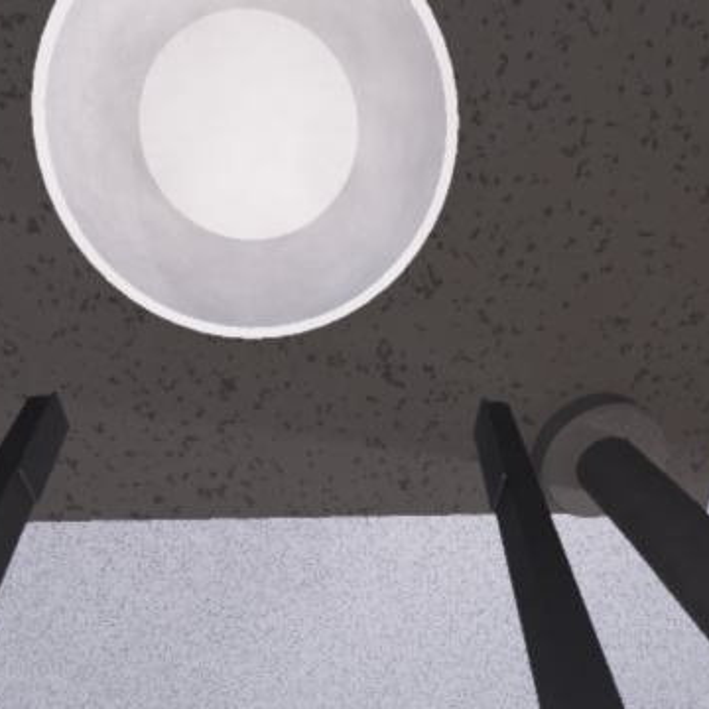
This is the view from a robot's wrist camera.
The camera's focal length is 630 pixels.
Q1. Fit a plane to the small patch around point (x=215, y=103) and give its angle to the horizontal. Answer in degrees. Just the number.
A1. 0

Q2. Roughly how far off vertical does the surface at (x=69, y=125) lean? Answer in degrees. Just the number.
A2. 9

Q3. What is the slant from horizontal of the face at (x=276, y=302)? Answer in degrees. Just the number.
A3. 81

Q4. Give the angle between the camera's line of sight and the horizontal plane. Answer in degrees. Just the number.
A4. 66

